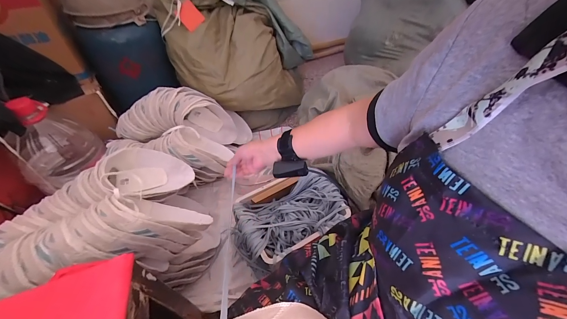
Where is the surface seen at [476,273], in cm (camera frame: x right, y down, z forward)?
(12.8, 7.5, 15.9)

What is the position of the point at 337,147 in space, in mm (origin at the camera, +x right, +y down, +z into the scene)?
(105, -24, 468)

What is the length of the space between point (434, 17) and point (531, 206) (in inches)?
53.27

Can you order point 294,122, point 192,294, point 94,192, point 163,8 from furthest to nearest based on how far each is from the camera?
point 294,122 → point 163,8 → point 192,294 → point 94,192

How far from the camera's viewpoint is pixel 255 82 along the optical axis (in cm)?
106.9

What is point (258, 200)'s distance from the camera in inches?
30.49

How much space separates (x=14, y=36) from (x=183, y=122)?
1.709 ft

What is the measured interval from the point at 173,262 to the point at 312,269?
0.453 metres

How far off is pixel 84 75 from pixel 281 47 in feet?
2.709

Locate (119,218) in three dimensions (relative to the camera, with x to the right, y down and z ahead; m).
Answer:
(-0.340, 0.121, 0.500)

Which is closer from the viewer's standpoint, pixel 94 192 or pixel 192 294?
pixel 94 192

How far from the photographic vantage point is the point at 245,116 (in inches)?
44.99

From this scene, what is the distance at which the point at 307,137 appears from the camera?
0.475 m

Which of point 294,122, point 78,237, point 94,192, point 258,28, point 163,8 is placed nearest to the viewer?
point 78,237

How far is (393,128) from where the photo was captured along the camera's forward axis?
29.5 cm

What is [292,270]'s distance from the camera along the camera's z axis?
1.263 feet

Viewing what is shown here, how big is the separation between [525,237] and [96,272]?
1.459 ft

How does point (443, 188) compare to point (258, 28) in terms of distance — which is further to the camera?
point (258, 28)

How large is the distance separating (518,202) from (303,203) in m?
0.622

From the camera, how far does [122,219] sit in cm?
50.2

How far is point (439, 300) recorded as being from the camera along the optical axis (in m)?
0.169

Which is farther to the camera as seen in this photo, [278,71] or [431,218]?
[278,71]

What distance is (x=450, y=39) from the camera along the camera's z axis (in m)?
0.212
